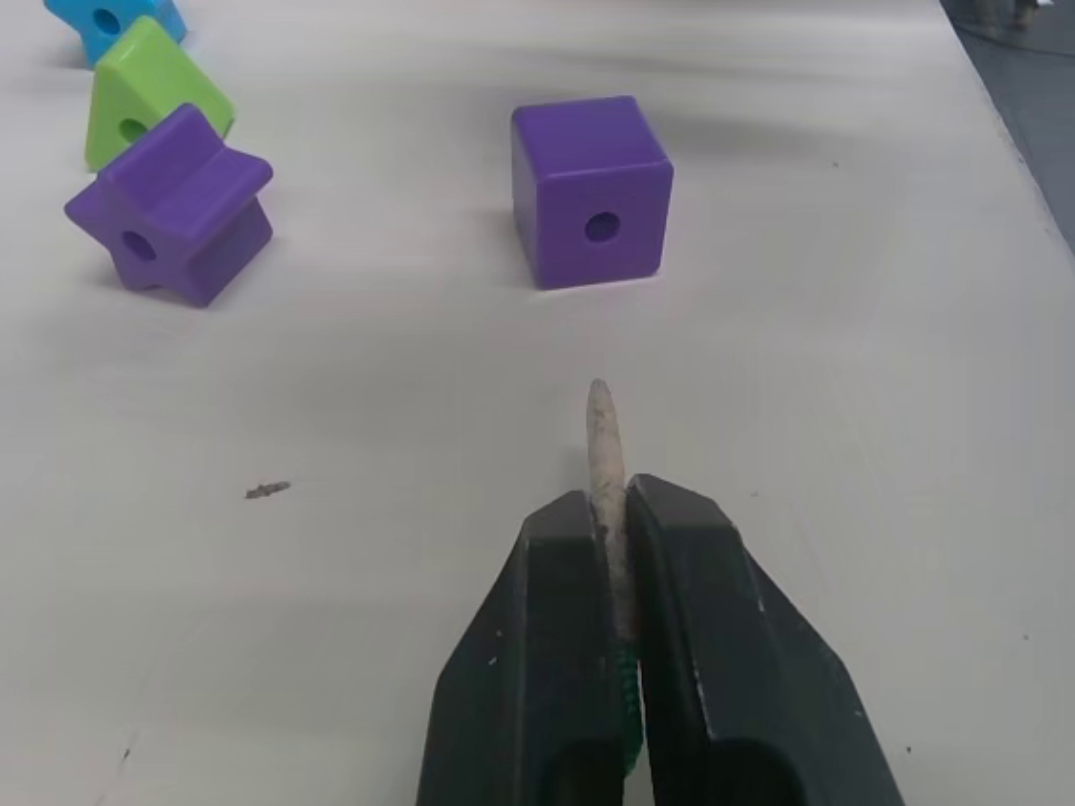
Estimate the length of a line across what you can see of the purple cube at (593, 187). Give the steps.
Physical size ≈ 4.0 cm
Opposite edges: (585, 99), (602, 284)
Size in pixels = √((602 - 585)² + (284 - 99)²) = 186 px
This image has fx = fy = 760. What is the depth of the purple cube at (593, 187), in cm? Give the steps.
Distance = focal length × physical size / size in pixels = 760 × 4.0 / 186 = 16.3 cm
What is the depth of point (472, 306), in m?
0.162
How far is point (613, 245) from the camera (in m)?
0.161
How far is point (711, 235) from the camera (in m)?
0.179
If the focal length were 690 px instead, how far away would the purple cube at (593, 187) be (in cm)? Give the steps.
Distance = focal length × physical size / size in pixels = 690 × 4.0 / 186 = 14.8 cm
